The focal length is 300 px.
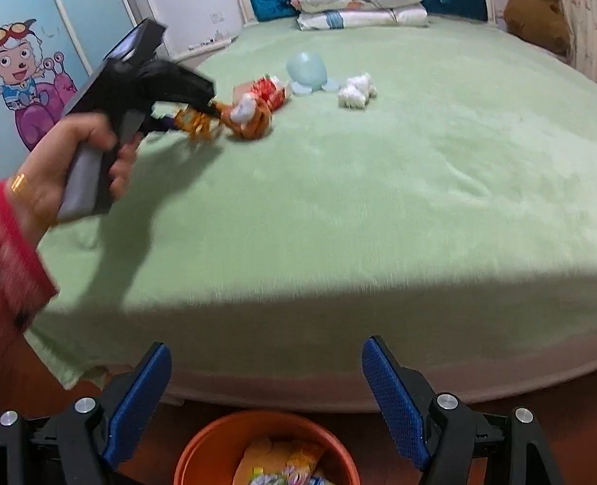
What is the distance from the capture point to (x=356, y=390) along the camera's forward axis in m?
0.39

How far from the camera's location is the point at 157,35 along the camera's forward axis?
220mm

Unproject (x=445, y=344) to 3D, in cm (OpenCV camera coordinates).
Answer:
(12.6, 8.2, 21.7)

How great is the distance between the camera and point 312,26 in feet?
3.86

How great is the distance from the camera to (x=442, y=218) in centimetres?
19.5

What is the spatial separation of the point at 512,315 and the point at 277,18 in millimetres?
2035

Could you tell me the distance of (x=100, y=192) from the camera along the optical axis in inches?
7.21

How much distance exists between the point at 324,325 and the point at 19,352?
4.487 feet

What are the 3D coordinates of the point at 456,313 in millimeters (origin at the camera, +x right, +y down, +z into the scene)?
(112, 47, 183)

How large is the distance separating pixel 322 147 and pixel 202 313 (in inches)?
7.54

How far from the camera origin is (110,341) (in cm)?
27.5

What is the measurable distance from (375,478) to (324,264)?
0.52 meters

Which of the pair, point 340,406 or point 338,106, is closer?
point 338,106

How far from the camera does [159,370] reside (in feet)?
0.29

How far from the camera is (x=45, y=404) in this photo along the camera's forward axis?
0.61 meters

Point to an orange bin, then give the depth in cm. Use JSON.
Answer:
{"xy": [264, 416], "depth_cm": 33.8}

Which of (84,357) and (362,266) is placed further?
(84,357)

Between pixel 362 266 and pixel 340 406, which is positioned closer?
pixel 362 266

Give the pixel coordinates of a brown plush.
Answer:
(536, 6)
